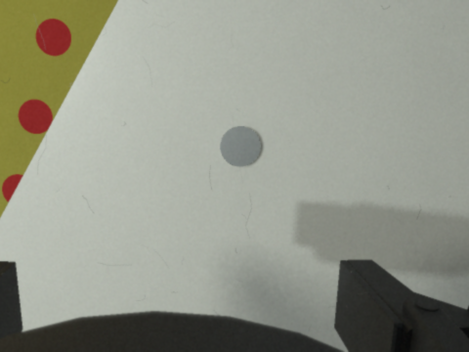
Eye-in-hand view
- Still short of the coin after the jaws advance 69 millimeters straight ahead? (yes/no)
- Yes
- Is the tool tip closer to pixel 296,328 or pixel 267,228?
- Pixel 267,228
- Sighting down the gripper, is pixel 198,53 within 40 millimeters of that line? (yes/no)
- No
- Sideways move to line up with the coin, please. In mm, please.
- Right 30 millimeters
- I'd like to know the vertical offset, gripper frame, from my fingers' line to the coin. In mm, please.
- Up 25 millimeters
